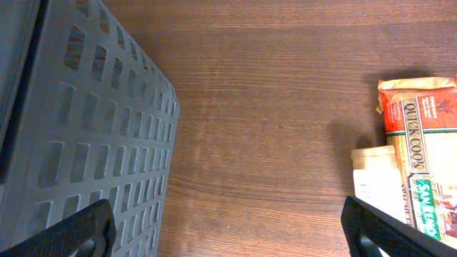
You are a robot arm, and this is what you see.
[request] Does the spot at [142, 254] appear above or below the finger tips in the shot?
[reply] below
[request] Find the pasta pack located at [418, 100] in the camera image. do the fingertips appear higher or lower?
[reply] lower
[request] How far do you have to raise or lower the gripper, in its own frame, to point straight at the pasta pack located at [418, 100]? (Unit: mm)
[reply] 22 millimetres down
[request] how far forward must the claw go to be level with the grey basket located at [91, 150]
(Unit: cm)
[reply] 7.6 centimetres
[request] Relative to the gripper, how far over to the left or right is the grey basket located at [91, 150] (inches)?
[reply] 4.0 inches left
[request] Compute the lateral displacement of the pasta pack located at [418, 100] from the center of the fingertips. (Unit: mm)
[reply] 237 millimetres right
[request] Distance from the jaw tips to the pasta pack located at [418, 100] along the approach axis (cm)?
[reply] 20.4 centimetres
